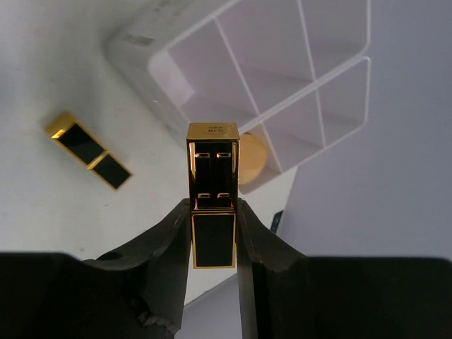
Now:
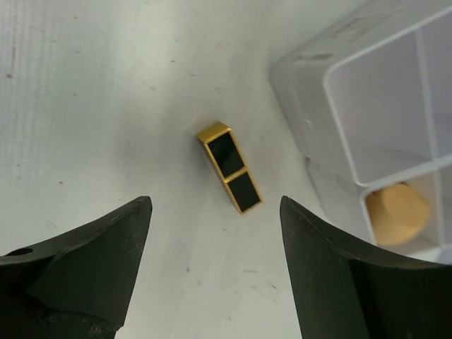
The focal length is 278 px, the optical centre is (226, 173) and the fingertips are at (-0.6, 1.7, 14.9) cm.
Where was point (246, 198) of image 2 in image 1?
[115, 176]
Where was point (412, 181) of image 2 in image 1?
[251, 131]
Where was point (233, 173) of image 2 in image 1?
[94, 158]
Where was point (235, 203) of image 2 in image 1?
[107, 183]
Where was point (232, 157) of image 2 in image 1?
[89, 144]
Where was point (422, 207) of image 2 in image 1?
[261, 150]
